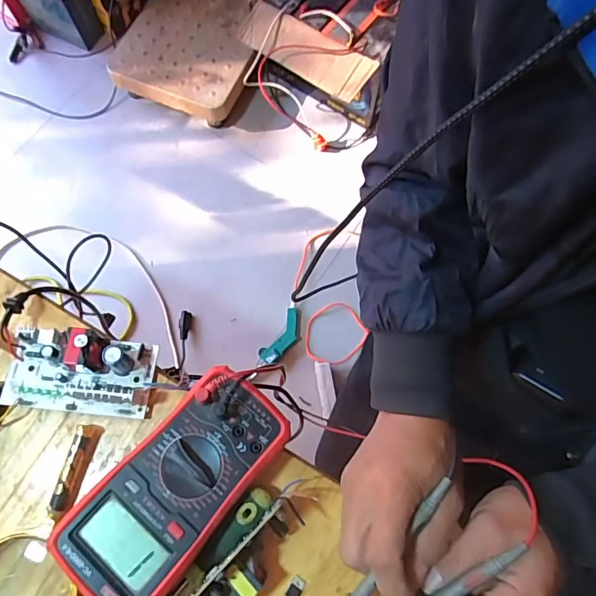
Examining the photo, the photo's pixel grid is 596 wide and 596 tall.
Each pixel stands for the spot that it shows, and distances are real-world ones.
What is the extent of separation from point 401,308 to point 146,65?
0.972 meters

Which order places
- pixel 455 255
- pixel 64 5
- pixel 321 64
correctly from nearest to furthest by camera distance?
pixel 455 255 < pixel 321 64 < pixel 64 5

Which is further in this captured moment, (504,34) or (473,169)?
(473,169)

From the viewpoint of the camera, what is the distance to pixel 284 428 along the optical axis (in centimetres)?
36.7

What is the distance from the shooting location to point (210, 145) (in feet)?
3.674

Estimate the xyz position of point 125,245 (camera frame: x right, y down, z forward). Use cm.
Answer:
(-38.8, -11.7, 102.7)

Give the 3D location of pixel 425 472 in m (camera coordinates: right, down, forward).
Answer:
(0.090, 0.124, 0.327)

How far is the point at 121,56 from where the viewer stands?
1071mm

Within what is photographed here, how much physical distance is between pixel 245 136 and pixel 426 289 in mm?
886

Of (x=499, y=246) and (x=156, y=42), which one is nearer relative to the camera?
(x=499, y=246)

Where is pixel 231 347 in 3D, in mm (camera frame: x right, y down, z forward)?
(-139, 105, 961)

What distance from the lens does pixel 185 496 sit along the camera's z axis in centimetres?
34.2

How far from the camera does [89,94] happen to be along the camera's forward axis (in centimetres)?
114.0

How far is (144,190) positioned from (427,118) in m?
0.884

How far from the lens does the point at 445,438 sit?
35.4cm

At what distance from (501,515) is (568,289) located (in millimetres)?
167

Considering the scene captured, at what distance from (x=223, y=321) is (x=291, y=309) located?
0.148 meters

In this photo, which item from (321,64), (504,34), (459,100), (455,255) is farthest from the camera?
(321,64)

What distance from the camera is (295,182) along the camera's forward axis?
42.46 inches

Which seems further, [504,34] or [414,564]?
[414,564]

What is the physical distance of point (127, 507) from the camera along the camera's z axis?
33.5cm

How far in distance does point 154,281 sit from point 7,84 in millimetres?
660

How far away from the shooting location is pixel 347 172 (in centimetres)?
108.5
